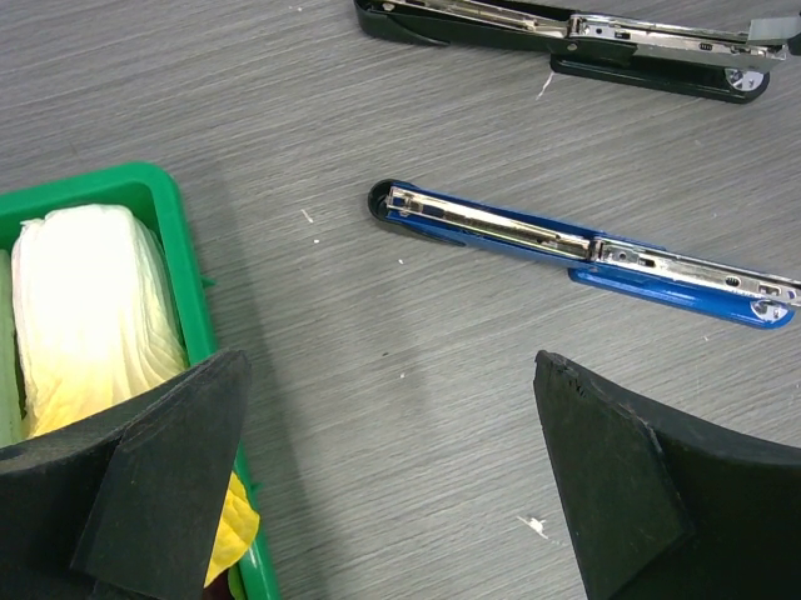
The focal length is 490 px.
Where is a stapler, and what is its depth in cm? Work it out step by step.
Position in the image: (641, 269)
Opposite edges: (575, 282), (589, 228)
Apparent span = sqrt((589 - 575)^2 + (282 - 228)^2) = 56 px
Physical span: about 3.6 cm
Depth = focal length * physical span / apparent span = 490 * 3.6 / 56 = 31.5 cm
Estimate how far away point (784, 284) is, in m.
0.301
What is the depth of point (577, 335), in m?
0.319
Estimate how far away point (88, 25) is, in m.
0.321
